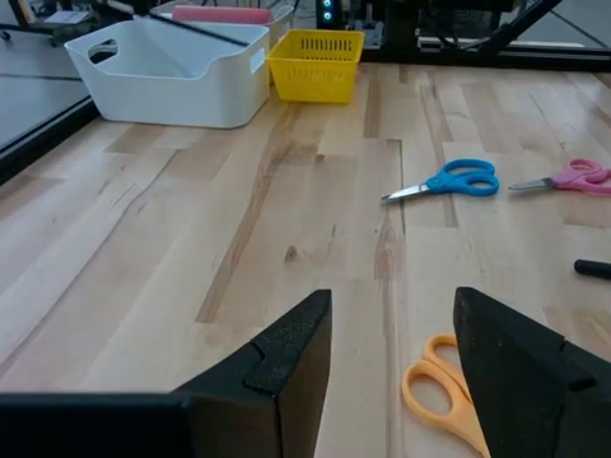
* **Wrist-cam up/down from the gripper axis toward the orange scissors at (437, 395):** Down.
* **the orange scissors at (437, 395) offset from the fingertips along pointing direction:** 3 inches.
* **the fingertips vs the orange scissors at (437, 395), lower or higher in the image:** Higher.
